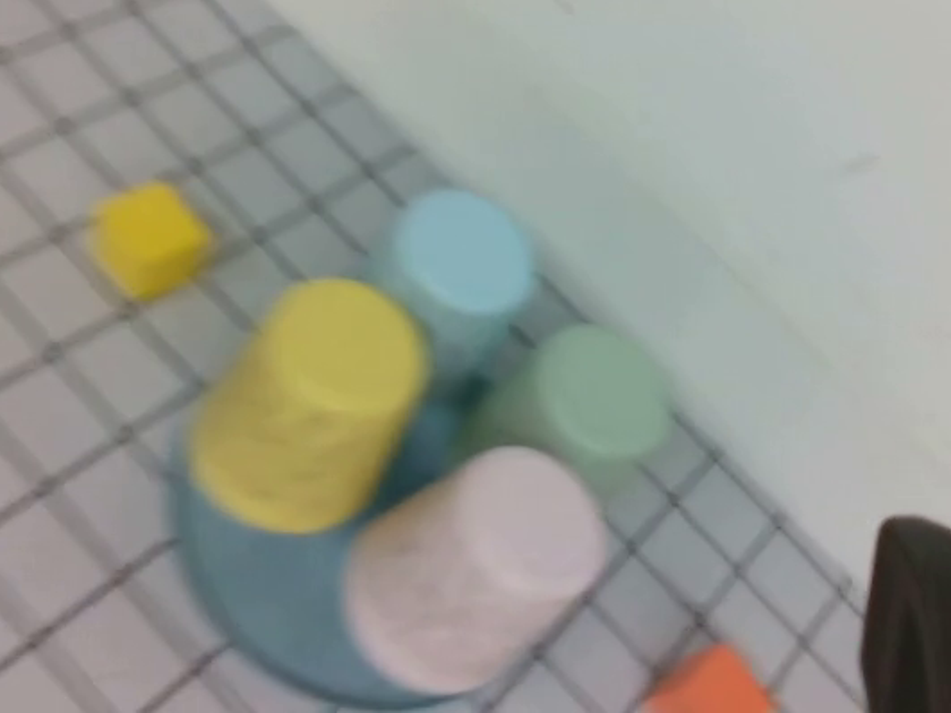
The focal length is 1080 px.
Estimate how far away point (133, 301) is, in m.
0.528
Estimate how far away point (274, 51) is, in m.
0.649
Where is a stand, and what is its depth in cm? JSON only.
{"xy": [246, 579], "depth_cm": 47.9}
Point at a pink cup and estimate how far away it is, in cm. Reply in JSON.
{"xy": [471, 572], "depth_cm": 37.5}
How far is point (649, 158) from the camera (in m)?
0.550
